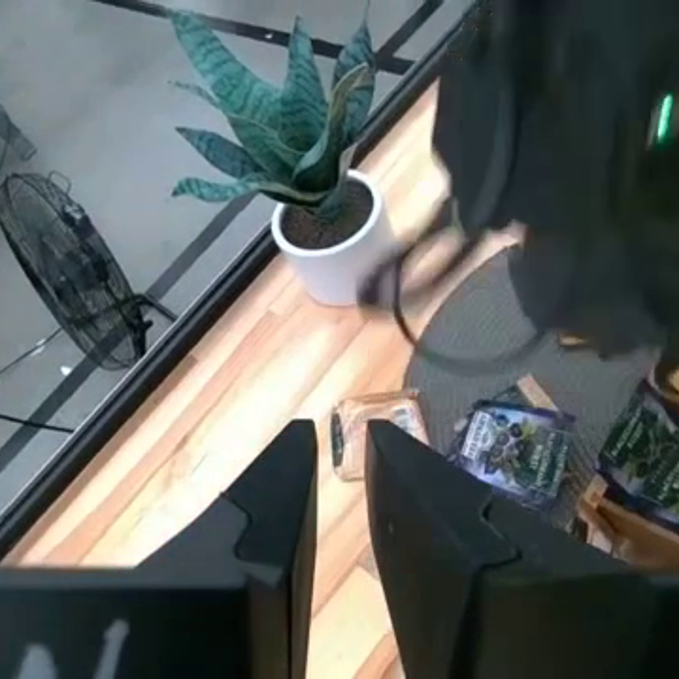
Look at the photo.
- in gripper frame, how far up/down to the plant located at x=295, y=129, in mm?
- Up 52 mm.
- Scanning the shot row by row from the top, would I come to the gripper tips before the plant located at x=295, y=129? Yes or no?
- No.
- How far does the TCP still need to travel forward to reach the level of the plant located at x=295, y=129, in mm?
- Approximately 365 mm.
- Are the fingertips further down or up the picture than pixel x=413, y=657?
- Up.
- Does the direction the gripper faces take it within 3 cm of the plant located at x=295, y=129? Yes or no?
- No
